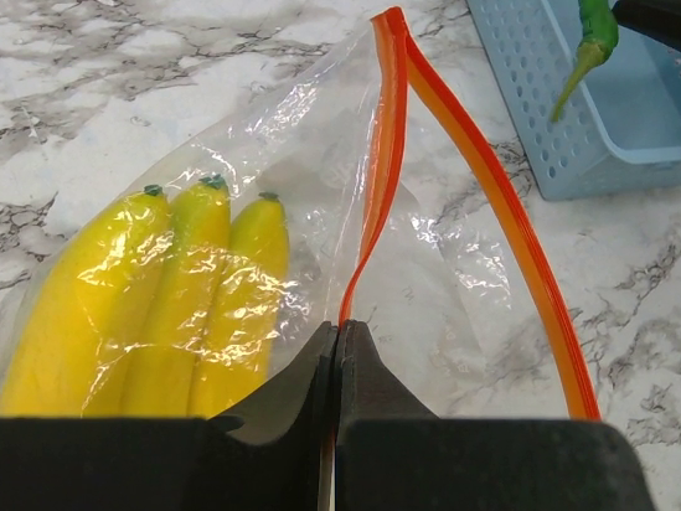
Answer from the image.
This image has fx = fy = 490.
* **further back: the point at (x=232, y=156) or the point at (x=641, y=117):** the point at (x=641, y=117)
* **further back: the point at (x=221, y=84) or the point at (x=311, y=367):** the point at (x=221, y=84)
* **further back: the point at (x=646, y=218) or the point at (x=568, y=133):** the point at (x=646, y=218)
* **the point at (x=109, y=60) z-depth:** 340 millimetres
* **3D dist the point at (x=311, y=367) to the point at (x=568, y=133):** 309 millimetres
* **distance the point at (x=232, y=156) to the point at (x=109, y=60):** 110 millimetres
